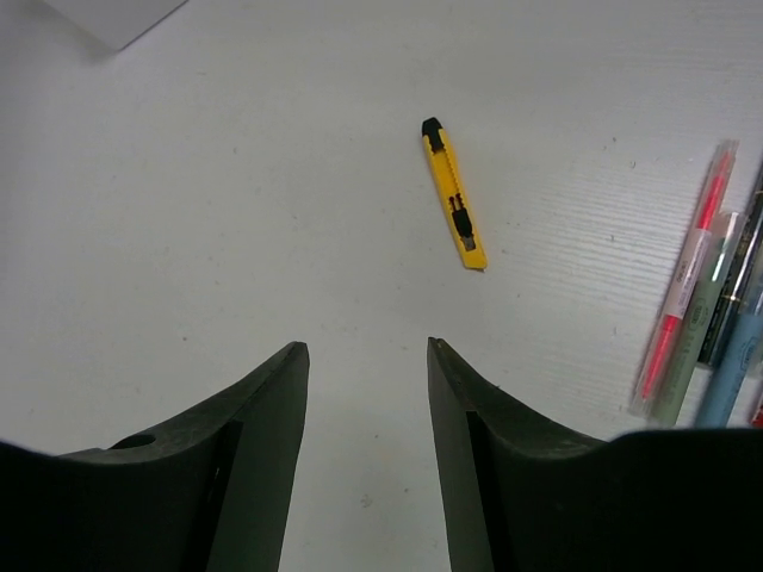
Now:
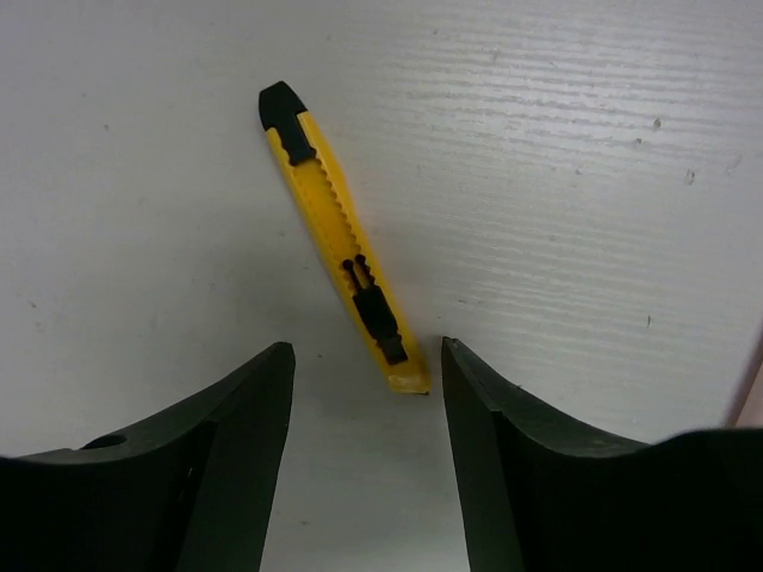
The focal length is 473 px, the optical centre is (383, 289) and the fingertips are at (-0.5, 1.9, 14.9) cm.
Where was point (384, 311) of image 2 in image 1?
[466, 221]
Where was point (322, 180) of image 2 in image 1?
[446, 161]
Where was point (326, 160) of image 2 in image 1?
[448, 150]
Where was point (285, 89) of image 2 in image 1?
[435, 121]
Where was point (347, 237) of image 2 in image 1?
[454, 188]
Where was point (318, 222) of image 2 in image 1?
[442, 182]
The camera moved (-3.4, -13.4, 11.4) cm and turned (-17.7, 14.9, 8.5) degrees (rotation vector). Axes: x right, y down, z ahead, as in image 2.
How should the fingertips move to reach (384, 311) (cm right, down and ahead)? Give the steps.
Same point in image 1: (466, 221)
Lens distortion: small
Corrected for the turn = (466, 221) rotated by (17.7, -14.9, -8.5) degrees = (320, 57)
Disparity in y = 57 − 311 = -254 px
Pixels from centre = 57 − 289 = -232 px
Depth = (focal length × move down − pixels from centre × move ahead) ÷ disparity = (473 × (-13.4) − (-232) × 11.4) ÷ (-254) = (-6338.2 − (-2644.8)) ÷ (-254) = -3693.4 ÷ (-254) = 14.5 cm
Right of the camera = (x − centre x) × depth ÷ focal length = (384 − 383) × 14.5 ÷ 473 = 0.0 cm
Down from the camera = (y − centre y) × depth ÷ focal length = (311 − 289) × 14.5 ÷ 473 = 0.7 cm
From the fingertips = (right, down, depth) − fingertips = (0.0, 0.7, 14.5) − (-0.5, 1.9, 14.9) = (0.5, -1.2, -0.4) cm
Would the fingertips close on that exact spot? maybe
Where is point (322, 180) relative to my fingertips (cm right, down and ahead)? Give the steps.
Same point in image 1: (446, 161)
Lens distortion: small
Corrected for the turn = (446, 161) rotated by (17.7, -14.9, -8.5) degrees = (287, -17)
Disparity in y = -17 − 180 = -197 px
Pixels from centre = -17 − 289 = -306 px
Depth = (focal length × move down − pixels from centre × move ahead) ÷ disparity = (473 × (-13.4) − (-306) × 11.4) ÷ (-197) = (-6338.2 − (-3488.4)) ÷ (-197) = -2849.8 ÷ (-197) = 14.5 cm
Right of the camera = (x − centre x) × depth ÷ focal length = (322 − 383) × 14.5 ÷ 473 = -1.9 cm
Down from the camera = (y − centre y) × depth ÷ focal length = (180 − 289) × 14.5 ÷ 473 = -3.3 cm
From the fingertips = (right, down, depth) − fingertips = (-1.9, -3.3, 14.5) − (-0.5, 1.9, 14.9) = (-1.4, -5.2, -0.4) cm
Would the fingertips close on that exact spot? no
